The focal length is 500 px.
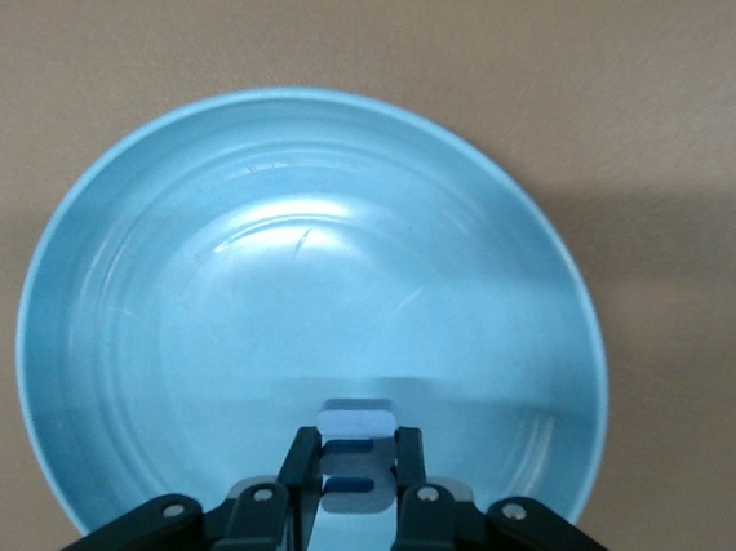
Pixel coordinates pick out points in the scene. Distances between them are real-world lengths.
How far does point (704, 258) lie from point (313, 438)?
14.3cm

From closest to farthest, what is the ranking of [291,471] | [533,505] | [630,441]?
[533,505]
[291,471]
[630,441]

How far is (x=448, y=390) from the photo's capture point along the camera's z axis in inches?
7.12

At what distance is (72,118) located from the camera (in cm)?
18.9

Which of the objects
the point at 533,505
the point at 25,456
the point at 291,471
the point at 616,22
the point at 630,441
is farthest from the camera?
the point at 25,456

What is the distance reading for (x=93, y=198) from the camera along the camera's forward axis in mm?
170

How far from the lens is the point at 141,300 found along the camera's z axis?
0.192m

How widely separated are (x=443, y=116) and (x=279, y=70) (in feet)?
0.193

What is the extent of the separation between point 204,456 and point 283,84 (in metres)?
0.146

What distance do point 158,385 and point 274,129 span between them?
11.0 cm

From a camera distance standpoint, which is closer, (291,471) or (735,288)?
(291,471)

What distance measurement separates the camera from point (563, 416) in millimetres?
162

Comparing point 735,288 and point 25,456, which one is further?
point 25,456

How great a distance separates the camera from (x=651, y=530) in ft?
0.604

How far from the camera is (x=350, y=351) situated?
0.606ft

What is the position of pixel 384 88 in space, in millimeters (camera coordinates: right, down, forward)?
(6, -64, 171)

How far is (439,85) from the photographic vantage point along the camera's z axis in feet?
0.552

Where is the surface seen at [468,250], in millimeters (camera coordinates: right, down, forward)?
(34, -8, 170)

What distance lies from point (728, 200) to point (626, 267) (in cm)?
3.9

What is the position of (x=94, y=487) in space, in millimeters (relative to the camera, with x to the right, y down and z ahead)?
(-105, 82, 194)

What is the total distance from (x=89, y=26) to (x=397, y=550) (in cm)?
19.6

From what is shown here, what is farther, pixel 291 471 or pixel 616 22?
pixel 616 22

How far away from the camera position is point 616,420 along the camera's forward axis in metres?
0.178
